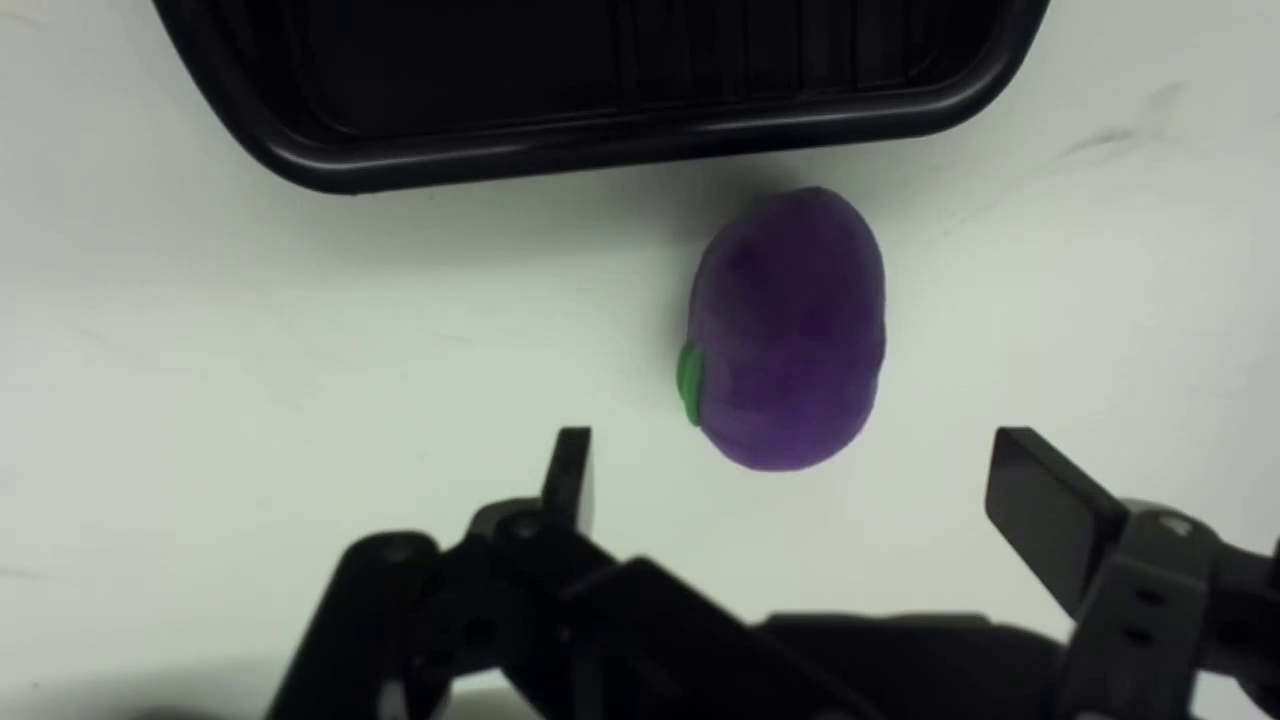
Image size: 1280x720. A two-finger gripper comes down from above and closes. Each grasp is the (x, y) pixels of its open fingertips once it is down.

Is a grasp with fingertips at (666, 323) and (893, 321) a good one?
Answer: Yes

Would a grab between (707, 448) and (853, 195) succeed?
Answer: Yes

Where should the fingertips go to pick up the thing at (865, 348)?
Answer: [[661, 313], [899, 336]]

